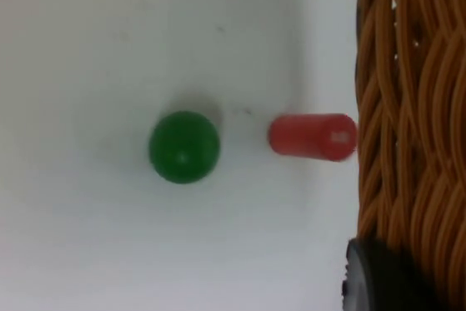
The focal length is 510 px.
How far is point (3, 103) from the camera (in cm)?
29.4
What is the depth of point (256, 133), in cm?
35.3
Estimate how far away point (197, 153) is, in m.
0.292
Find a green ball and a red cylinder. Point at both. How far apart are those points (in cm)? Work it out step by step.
Green ball: pixel (185, 147), depth: about 29.1 cm
Red cylinder: pixel (308, 136), depth: about 31.1 cm
Difference in the image plane: about 7.4 cm
Depth difference = 31.1 - 29.1 = 2.0 cm
Straight-line distance = sqrt(difference in the image plane^2 + depth difference^2) = sqrt(7.4^2 + 2.0^2) = 7.7 cm
